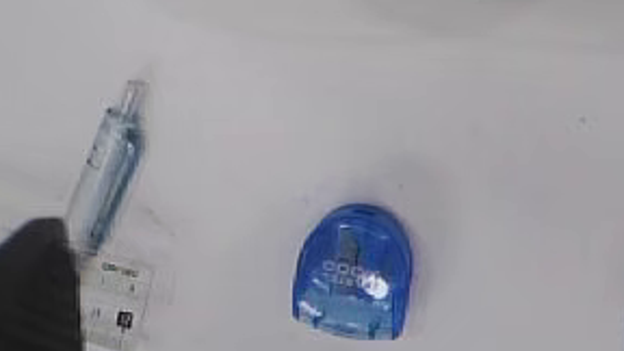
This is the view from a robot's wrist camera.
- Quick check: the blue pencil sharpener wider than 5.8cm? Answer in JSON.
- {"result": false}
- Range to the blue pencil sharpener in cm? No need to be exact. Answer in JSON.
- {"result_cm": 33}
